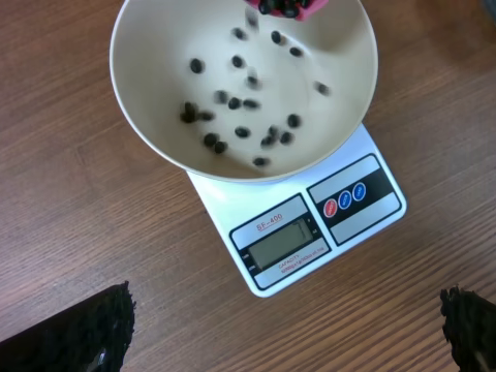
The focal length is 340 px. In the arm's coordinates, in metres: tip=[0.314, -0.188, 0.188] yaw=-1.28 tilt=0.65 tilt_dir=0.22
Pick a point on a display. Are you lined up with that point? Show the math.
Display: pixel (291, 237)
Going straight down, the gripper lands at: (281, 269)
Error right in the image: about 0.008 m
Error up in the image: about 0.026 m
Image right, in the arm's axes = (cos(yaw), sin(yaw)) = (cos(-1.28), sin(-1.28)) = (0.287, -0.958)
Image up, in the arm's axes = (-sin(yaw), cos(yaw)) = (0.958, 0.287)
Move = error right * image right + error up * image up = 0.008 * (0.287, -0.958) + 0.026 * (0.958, 0.287) = (0.027, 0.000) m
Goal = tip + move = (0.314, -0.188) + (0.027, 0.000) = (0.341, -0.188) m
Distance to move = sqrt(0.027^2 + 0.000^2) = 0.027 m
Lined up (within 0.02 m)? 0.027 >= 0.02, so no
